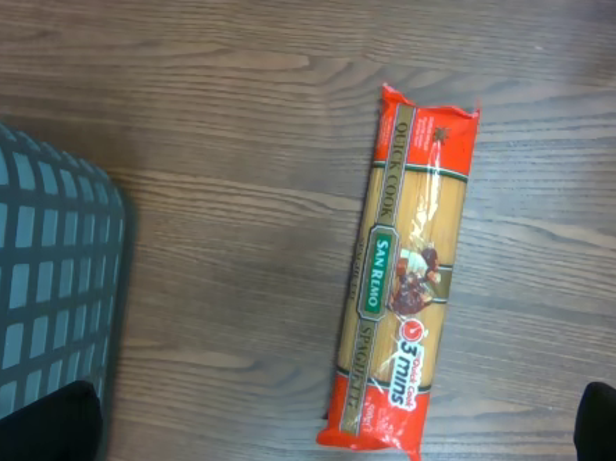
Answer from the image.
[request] How far laterally do the gripper fingers have to travel to be aligned with the basket near (11,233) in centimeters? No need to be exact. Number only. Count right as positive.
[reply] -18
[request] Along the gripper's pointing direction, would the basket near (11,233) lie beyond a 30 cm advance?
[reply] No.
